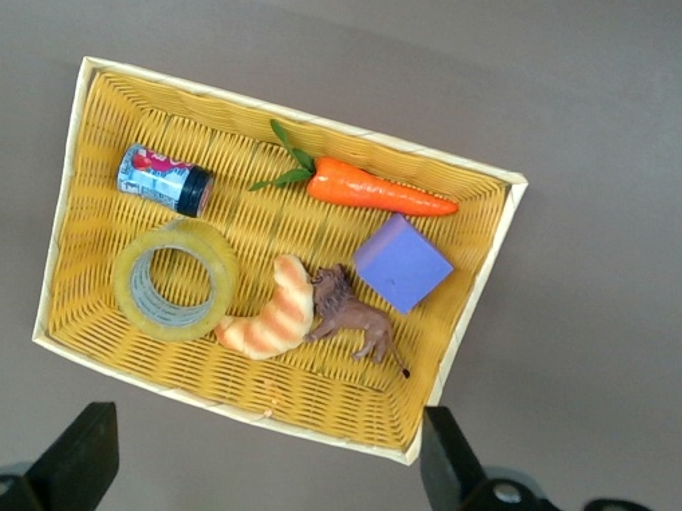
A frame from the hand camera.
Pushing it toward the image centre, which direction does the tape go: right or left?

right

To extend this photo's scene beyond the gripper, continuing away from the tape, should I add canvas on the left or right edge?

right

